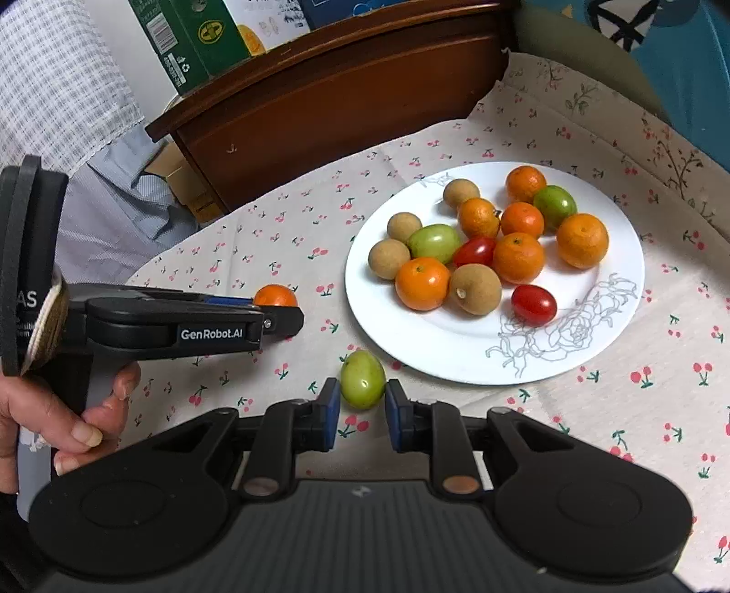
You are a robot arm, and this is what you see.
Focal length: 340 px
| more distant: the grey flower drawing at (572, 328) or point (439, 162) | Point (439, 162) |
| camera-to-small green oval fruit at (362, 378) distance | 14.6 cm |
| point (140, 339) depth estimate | 11.0 cm |
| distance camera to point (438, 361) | 17.3 cm |
